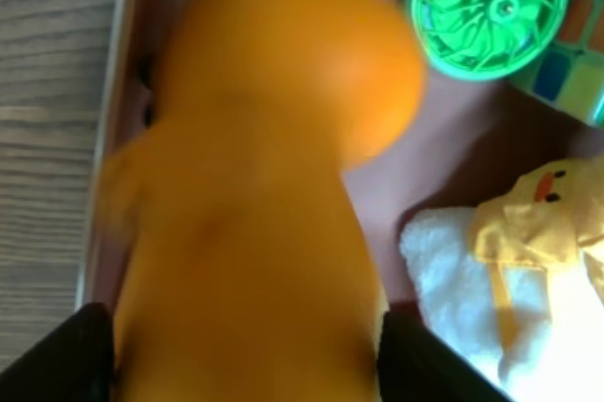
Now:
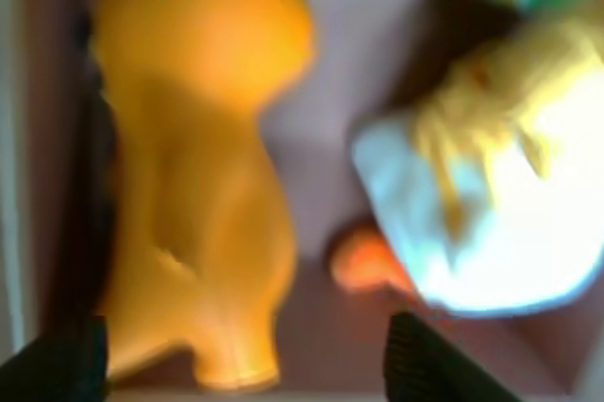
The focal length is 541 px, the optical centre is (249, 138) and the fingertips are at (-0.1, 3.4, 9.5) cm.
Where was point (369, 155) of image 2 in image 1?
[419, 247]
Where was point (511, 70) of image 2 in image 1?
[583, 192]
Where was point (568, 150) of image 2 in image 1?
out of view
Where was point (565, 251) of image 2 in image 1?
out of view
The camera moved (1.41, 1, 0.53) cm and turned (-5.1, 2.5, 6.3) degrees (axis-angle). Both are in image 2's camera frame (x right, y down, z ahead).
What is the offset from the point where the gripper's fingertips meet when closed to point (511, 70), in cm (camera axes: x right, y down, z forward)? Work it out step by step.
In image 1: (583, 192)
Lens distortion: small
Without the rotation = (583, 192) rotated by (5.1, -2.5, -6.3) degrees = (552, 108)
Disparity in x = 552 - 511 = 41 px
Pixels from centre = 552 - 249 = 303 px
Depth = (focal length · move right - pixels from centre · move ahead) / disparity = (541 · 1.41 - 303 · 0.53) / 41 = (762.81 - 160.59) / 41 = 602.22 / 41 = 14.7 cm
Right of the camera = (x - centre x) · depth / focal length = (511 - 249) · 14.7 / 541 = 7.1 cm
Down from the camera = (y - centre y) · depth / focal length = (70 - 138) · 14.7 / 541 = -1.8 cm
From the fingertips = (right, down, depth) - fingertips = (7.1, -1.8, 14.7) - (-0.1, 3.4, 9.5) = (7.2, -5.2, 5.2) cm
Between the fingers? no
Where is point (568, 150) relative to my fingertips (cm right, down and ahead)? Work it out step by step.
In image 1: out of view, so can't triangulate
Estimated depth ≈ 13.4 cm
Right of the camera = (x - centre x) · depth / focal length = (568 - 249) · 13.4 / 541 = 7.9 cm
Down from the camera = (y - centre y) · depth / focal length = (150 - 138) · 13.4 / 541 = 0.3 cm
From the fingertips = (right, down, depth) - fingertips = (7.9, 0.3, 13.4) - (-0.1, 3.4, 9.5) = (8.0, -3.1, 3.9) cm
Between the fingers? no
